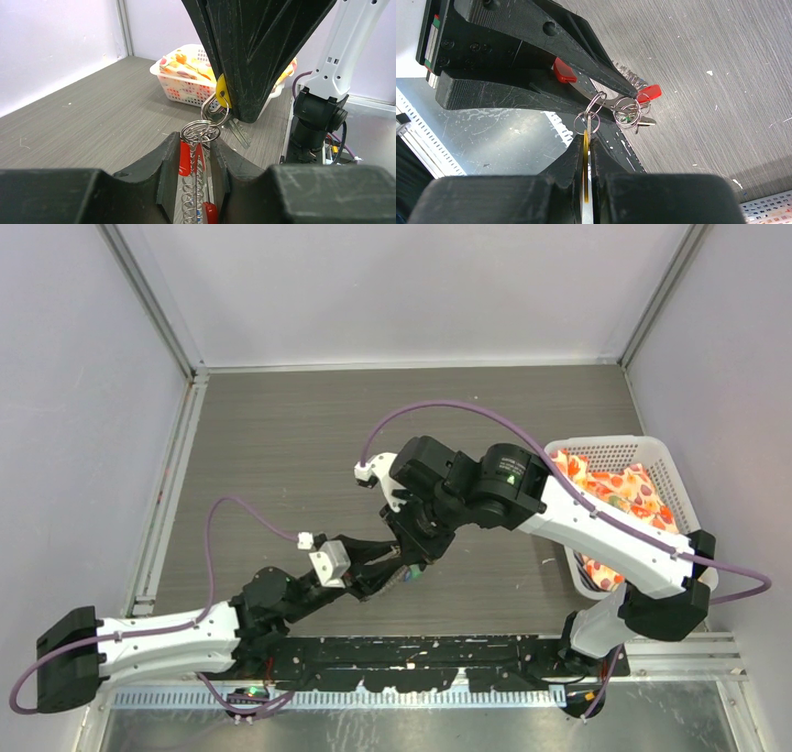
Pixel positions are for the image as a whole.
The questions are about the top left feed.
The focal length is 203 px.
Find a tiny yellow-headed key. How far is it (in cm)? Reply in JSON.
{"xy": [222, 90], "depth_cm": 11.1}
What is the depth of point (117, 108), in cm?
58.3
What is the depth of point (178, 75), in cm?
50.8
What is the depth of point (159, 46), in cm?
85.6
